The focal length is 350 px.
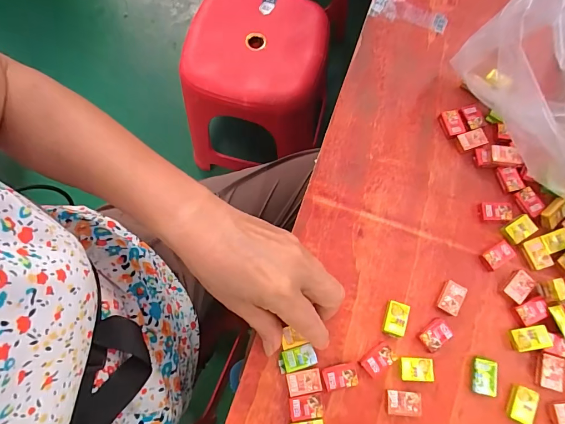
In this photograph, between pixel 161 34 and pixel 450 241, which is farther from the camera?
pixel 161 34

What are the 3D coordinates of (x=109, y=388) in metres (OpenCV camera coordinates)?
(-0.132, 0.135, 0.268)

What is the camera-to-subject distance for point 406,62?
1.177ft

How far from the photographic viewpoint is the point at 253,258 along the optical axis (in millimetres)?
231

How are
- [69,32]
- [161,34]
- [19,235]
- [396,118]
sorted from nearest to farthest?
[19,235], [396,118], [161,34], [69,32]

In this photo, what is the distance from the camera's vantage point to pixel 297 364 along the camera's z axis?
10.84 inches

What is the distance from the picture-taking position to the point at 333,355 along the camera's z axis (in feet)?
0.935

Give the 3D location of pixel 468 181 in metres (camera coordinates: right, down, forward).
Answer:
(0.172, -0.028, 0.325)

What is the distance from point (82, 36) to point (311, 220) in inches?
56.66

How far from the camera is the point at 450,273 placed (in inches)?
11.93

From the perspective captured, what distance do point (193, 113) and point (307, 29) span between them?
30.7 centimetres

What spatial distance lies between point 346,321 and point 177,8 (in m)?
1.188

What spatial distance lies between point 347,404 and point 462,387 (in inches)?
3.66

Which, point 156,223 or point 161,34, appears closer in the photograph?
point 156,223

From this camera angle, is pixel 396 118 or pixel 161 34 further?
pixel 161 34

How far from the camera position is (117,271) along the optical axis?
1.079 ft

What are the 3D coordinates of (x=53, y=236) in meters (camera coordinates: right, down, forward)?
(-0.146, 0.016, 0.223)

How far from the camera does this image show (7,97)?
0.256 m

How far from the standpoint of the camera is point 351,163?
1.083 ft

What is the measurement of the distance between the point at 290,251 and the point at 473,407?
19.5 cm

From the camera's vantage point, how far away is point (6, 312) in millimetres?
185

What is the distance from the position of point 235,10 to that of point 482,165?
0.616 meters

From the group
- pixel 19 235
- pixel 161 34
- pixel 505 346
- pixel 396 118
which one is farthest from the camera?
pixel 161 34
